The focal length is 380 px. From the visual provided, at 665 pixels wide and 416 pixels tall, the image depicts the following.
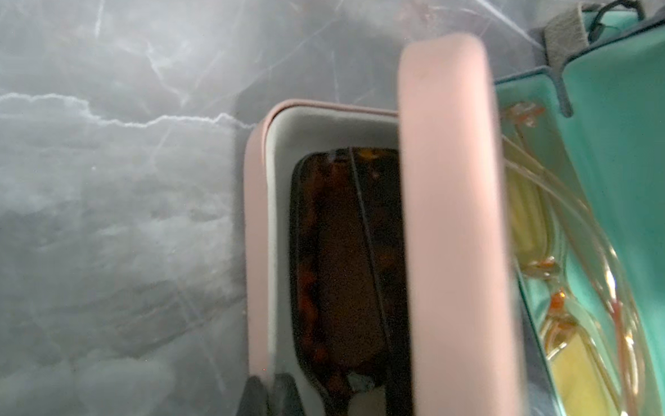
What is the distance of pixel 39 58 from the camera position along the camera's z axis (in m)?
0.085

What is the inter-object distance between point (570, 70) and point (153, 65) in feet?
0.528

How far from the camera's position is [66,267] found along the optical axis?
0.281ft

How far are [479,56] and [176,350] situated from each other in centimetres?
9.4

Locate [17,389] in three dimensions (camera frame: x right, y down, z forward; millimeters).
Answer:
(-71, 38, 79)

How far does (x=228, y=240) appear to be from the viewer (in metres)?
0.107

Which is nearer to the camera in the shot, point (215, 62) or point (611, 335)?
point (215, 62)

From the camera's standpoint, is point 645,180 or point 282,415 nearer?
point 282,415

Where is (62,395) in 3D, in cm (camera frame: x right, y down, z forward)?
(-6.3, 4.1, 8.4)

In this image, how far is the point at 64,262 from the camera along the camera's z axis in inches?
3.36

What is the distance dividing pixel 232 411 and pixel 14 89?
9.6 cm

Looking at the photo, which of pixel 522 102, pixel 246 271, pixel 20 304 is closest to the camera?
pixel 20 304

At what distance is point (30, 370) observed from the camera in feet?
0.264

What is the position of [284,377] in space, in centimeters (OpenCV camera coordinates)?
(-1.2, 3.7, 9.2)

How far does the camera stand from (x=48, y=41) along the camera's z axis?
0.087m

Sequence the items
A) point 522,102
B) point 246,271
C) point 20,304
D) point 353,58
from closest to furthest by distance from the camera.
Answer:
point 20,304 < point 246,271 < point 353,58 < point 522,102

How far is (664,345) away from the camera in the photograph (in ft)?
0.543

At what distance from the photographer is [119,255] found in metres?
0.092

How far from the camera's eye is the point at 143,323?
3.69 inches

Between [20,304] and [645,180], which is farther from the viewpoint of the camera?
[645,180]

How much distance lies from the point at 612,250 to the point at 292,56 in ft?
0.470

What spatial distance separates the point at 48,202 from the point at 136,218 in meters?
0.021

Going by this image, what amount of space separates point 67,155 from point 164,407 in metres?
0.065
